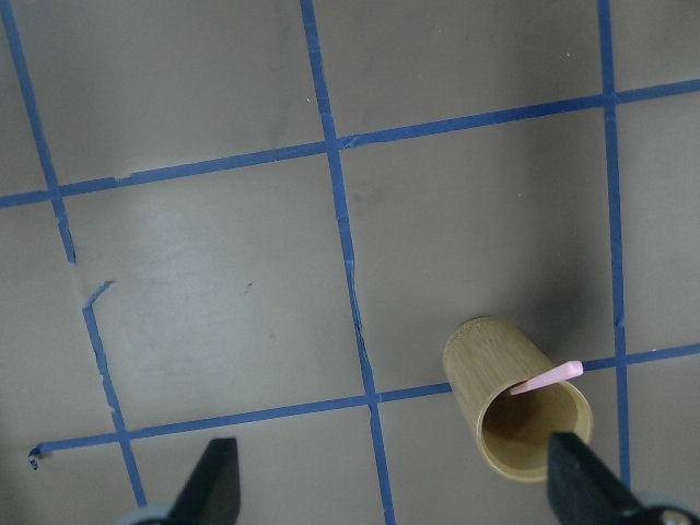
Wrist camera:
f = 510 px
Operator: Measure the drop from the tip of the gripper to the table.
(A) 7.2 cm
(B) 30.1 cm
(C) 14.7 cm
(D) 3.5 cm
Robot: (B) 30.1 cm
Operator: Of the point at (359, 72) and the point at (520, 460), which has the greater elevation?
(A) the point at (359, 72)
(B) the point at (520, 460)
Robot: (B) the point at (520, 460)
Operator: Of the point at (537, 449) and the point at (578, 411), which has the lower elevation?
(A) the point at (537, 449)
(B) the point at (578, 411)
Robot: (A) the point at (537, 449)
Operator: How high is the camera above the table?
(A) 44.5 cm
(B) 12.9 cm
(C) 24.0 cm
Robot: (A) 44.5 cm
